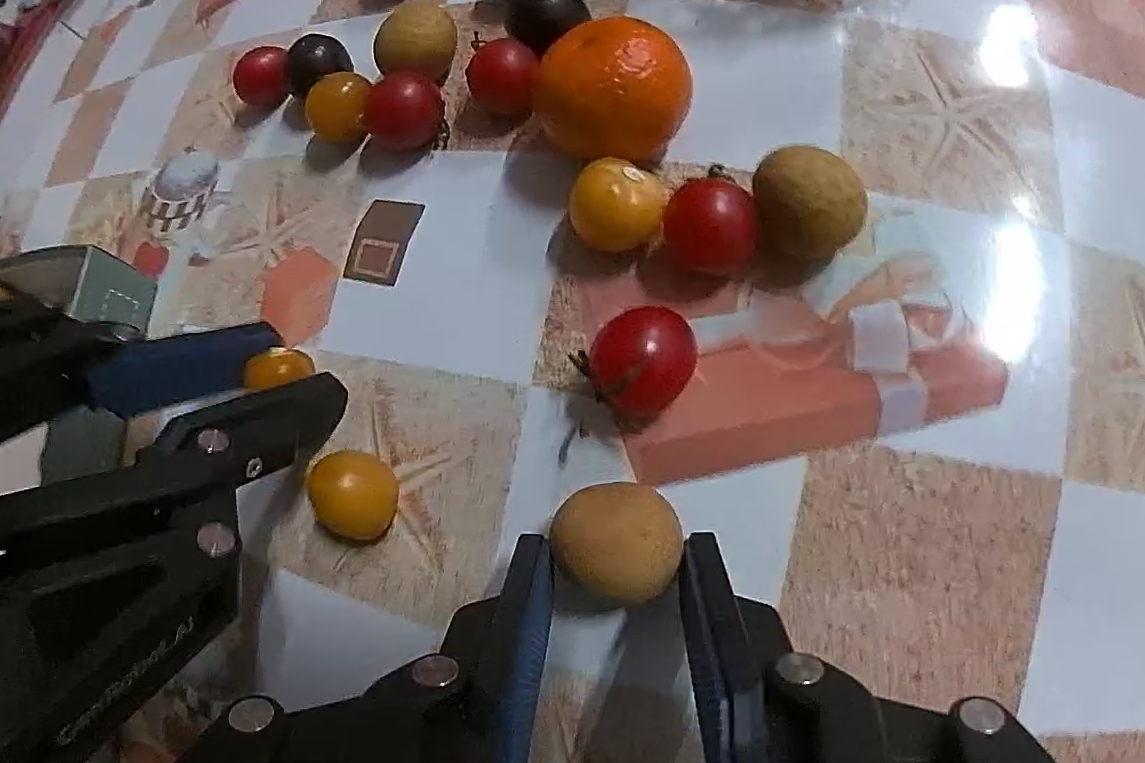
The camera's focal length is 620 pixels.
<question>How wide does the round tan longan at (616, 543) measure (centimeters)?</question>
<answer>2.6 cm.</answer>
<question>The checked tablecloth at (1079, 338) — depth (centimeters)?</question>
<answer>12.4 cm.</answer>
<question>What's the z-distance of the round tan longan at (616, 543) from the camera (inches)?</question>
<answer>4.4 in.</answer>
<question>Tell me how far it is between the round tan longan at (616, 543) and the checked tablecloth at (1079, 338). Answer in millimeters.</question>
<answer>126 mm.</answer>
